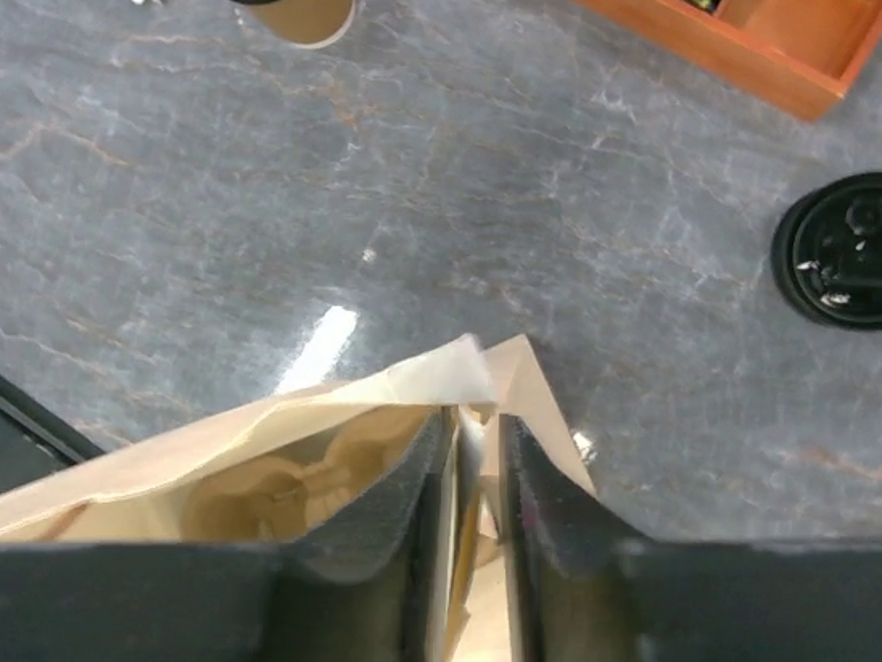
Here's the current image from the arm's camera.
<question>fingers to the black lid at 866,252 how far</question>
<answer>12.6 in</answer>
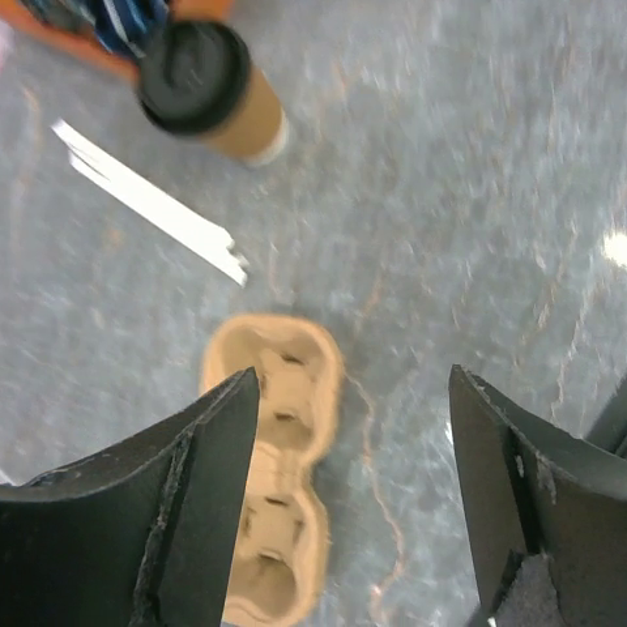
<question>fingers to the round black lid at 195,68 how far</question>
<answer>11.4 in</answer>
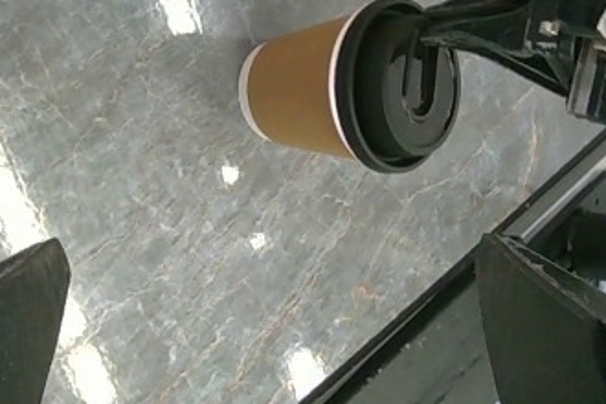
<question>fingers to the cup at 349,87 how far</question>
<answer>7.8 in</answer>
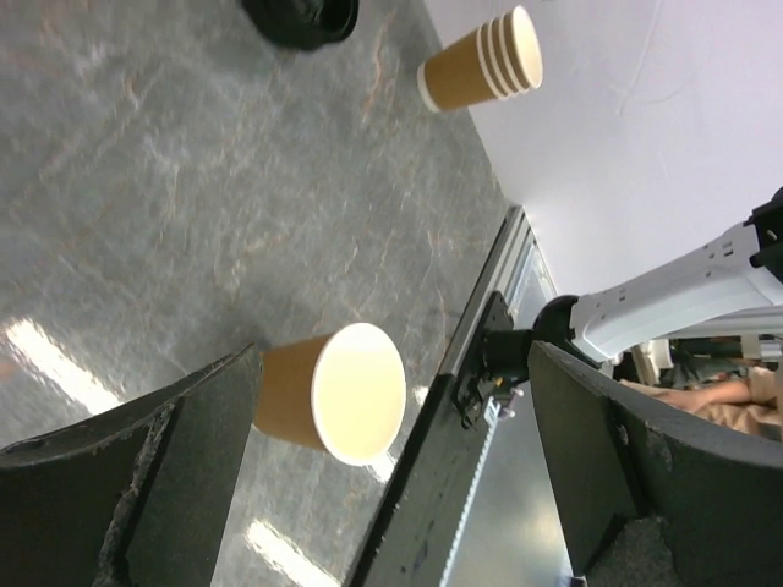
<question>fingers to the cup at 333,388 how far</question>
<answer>5.7 in</answer>
